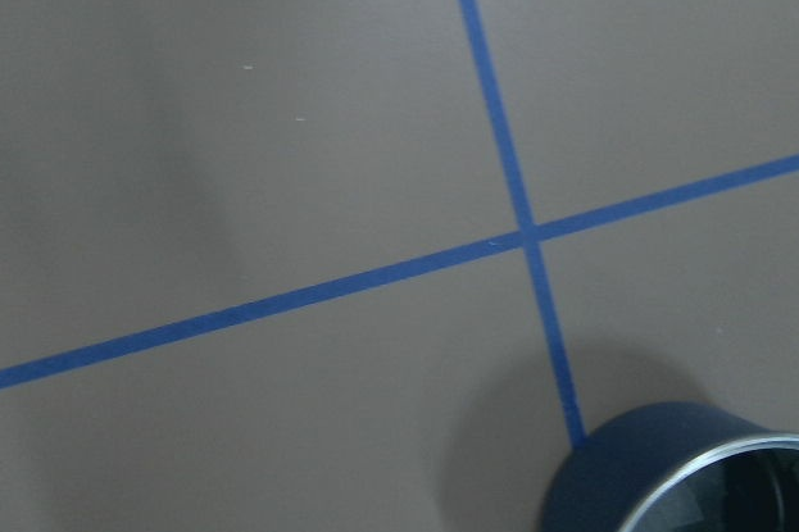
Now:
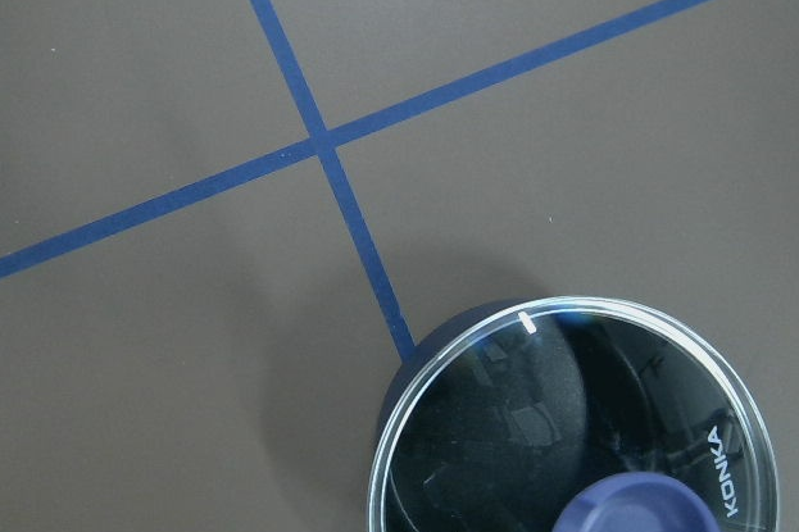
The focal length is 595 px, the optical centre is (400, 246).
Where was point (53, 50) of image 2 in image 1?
[299, 119]
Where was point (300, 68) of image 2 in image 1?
[519, 165]
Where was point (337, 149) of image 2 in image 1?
[541, 243]
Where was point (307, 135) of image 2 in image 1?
[516, 227]
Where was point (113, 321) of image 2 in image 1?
[321, 377]
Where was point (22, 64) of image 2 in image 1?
[269, 128]
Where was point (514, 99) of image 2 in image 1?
[704, 217]
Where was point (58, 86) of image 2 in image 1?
[299, 153]
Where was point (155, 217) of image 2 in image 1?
[372, 286]
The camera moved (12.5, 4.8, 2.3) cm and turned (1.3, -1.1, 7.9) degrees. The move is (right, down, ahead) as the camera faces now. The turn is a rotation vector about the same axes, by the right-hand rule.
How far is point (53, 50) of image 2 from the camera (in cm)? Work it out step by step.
Same point in image 1: (299, 119)
Lens distortion: small
With the camera's turn undone = (299, 119) rotated by (-1.3, 1.1, -7.9) degrees = (296, 148)
Disparity in x = 296 - 53 = 243 px
Pixels from centre = 296 - 400 = -104 px
Depth = (focal length * move right - pixels from centre * move ahead) / disparity = (595 * 12.5 - (-104) * 2.3) / 243 = (7437.5 - (-239.2)) / 243 = 7676.7 / 243 = 31.6 cm
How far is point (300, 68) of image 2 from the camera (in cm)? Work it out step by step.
Same point in image 1: (519, 165)
Lens distortion: small
With the camera's turn undone = (519, 165) rotated by (-1.3, 1.1, -7.9) degrees = (519, 162)
Disparity in x = 519 - 300 = 219 px
Pixels from centre = 519 - 400 = 119 px
Depth = (focal length * move right - pixels from centre * move ahead) / disparity = (595 * 12.5 - 119 * 2.3) / 219 = (7437.5 - 273.7) / 219 = 7163.8 / 219 = 32.7 cm
